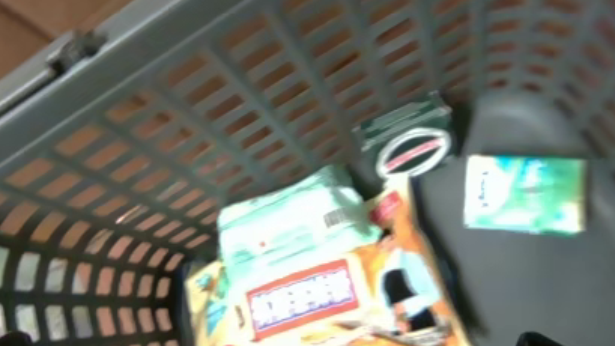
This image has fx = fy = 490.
width across the mint-green packet @ (524,188) (metres): 0.053
the mint-green packet @ (524,188) camera distance (metres): 0.345
